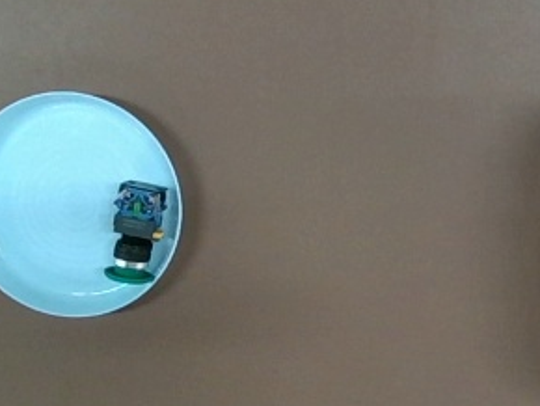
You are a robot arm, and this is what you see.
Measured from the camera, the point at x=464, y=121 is 22.3 inches away.
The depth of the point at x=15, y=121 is 23.7 inches.
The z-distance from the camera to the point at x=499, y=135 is 22.2 inches.
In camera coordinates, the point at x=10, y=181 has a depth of 24.2 inches.
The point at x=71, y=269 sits 24.5 inches from the camera.
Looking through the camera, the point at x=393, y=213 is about 23.0 inches away.
